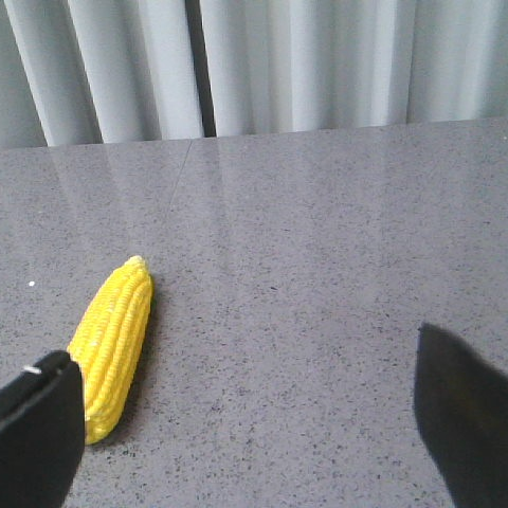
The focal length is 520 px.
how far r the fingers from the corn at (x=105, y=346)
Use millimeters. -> Straight-line range from the fingertips to the corn at (x=105, y=346): 258 millimeters.
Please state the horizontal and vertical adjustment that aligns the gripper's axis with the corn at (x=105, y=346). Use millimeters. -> To center the corn at (x=105, y=346) on the tool axis, the gripper moves 97 millimeters left and 119 millimeters down.
